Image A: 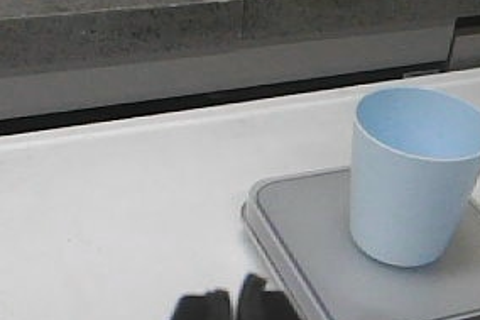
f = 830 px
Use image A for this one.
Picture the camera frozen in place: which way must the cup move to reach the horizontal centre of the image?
Left
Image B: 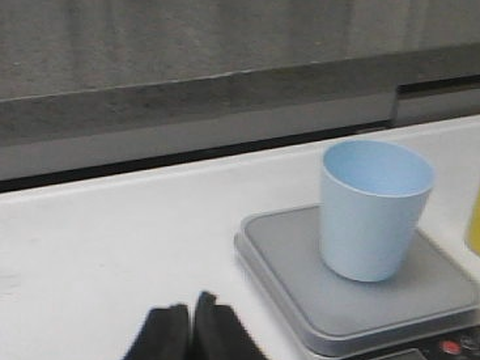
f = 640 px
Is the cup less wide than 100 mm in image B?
Yes
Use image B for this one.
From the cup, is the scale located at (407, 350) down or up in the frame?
Down
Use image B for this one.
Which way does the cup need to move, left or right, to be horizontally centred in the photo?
Left
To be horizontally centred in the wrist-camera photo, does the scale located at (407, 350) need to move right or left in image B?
Left
